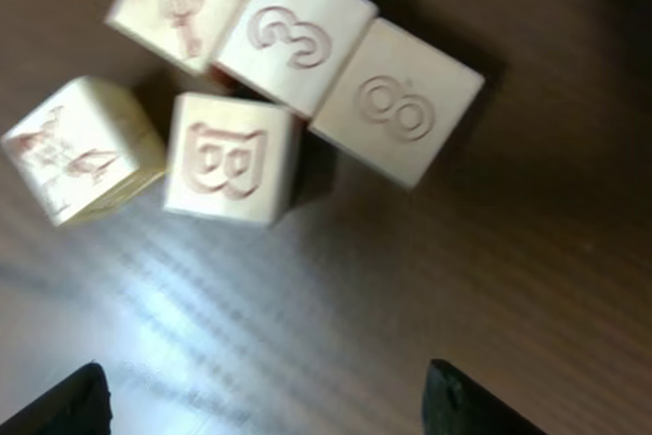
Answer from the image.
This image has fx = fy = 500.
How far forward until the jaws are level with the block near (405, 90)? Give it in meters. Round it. The approach depth from the fingertips to the block near (405, 90) is about 0.05 m.
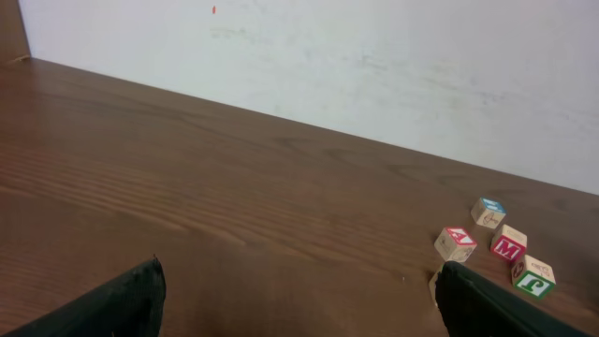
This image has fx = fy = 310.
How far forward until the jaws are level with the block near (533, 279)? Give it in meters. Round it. The approach depth from the fingertips to the block near (533, 279) is about 0.18 m.
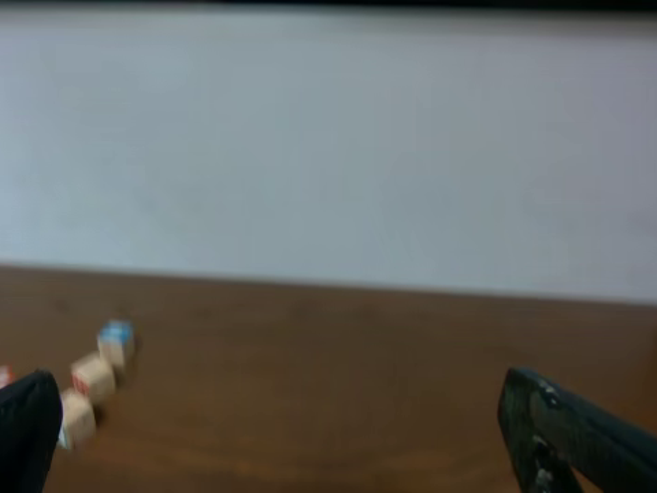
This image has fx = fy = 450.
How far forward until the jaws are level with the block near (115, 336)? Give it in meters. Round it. The approach depth from the fingertips to the block near (115, 336) is about 0.33 m.
